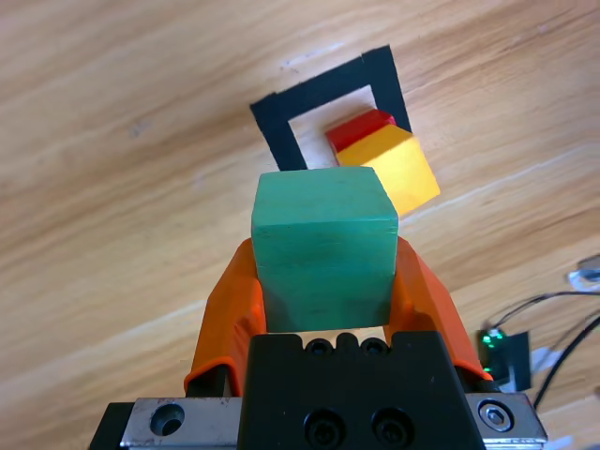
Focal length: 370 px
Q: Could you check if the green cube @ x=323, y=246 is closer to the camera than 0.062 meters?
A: Nope.
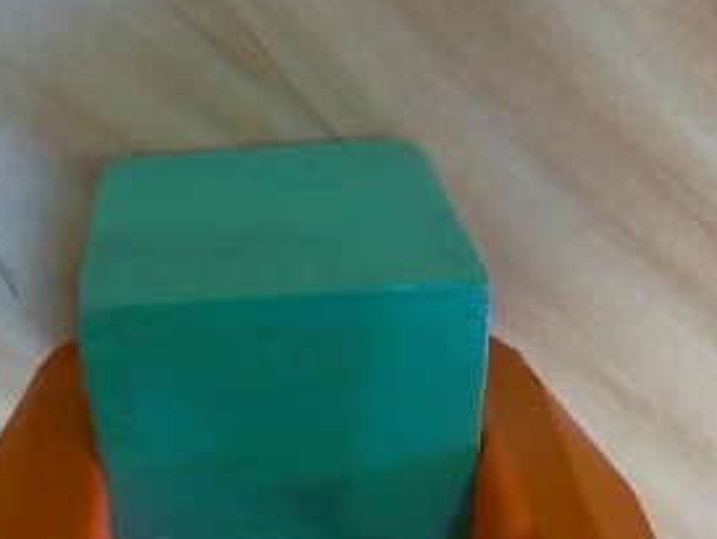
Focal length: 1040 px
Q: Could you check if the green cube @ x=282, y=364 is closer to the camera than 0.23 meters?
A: Yep.
